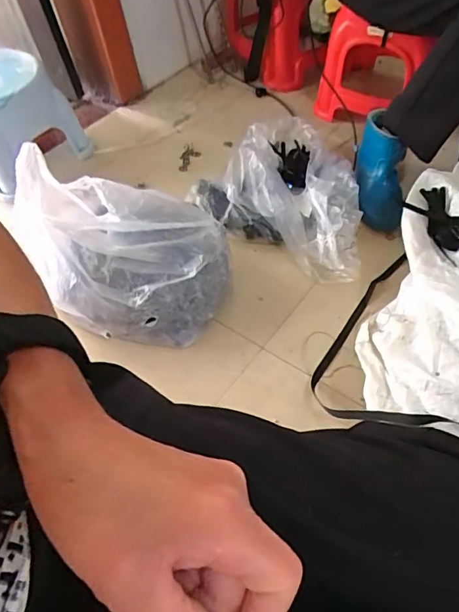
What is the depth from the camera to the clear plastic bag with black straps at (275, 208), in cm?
98.4
